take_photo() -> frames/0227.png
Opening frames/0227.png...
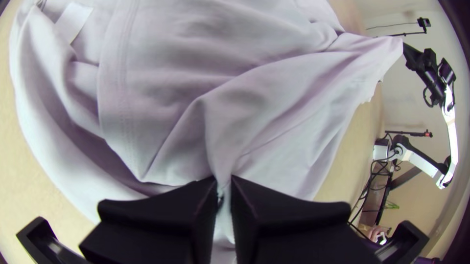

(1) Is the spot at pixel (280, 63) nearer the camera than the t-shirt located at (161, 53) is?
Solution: no
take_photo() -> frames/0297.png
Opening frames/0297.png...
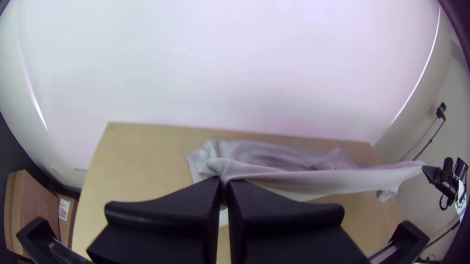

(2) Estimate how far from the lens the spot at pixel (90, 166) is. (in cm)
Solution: 33.9 cm
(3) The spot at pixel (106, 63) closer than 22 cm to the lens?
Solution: no
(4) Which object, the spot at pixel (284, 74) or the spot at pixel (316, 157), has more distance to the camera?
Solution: the spot at pixel (316, 157)
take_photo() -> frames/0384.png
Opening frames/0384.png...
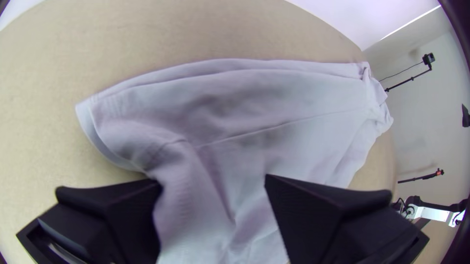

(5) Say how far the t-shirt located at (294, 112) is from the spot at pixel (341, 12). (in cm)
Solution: 49.4 cm
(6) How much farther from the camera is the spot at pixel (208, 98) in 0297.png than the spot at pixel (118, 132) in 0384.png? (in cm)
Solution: 36.1 cm
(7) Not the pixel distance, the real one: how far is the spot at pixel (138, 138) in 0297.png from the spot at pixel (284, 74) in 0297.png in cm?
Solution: 44.0 cm
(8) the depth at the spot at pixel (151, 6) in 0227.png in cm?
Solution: 8.7 cm
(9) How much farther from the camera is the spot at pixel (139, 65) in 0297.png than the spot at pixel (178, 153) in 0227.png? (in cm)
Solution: 24.8 cm
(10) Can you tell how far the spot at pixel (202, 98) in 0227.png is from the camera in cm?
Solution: 10.5 cm
